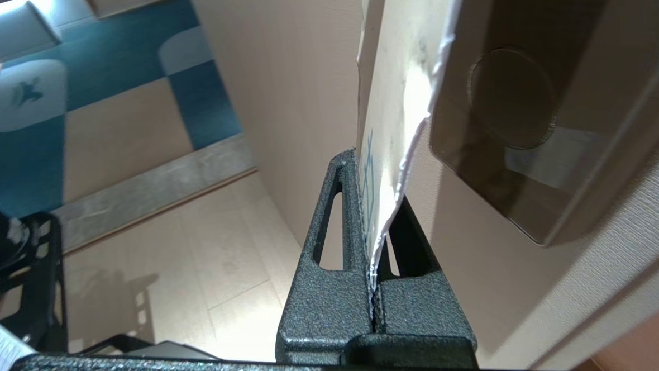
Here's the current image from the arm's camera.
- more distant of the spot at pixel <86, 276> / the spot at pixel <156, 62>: the spot at pixel <156, 62>
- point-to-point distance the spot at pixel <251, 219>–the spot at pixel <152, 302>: 39.2 cm
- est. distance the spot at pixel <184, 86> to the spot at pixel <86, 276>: 105.9 cm
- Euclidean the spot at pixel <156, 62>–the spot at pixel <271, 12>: 203.1 cm
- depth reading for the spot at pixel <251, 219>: 124.1 cm
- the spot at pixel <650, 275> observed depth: 12.6 cm
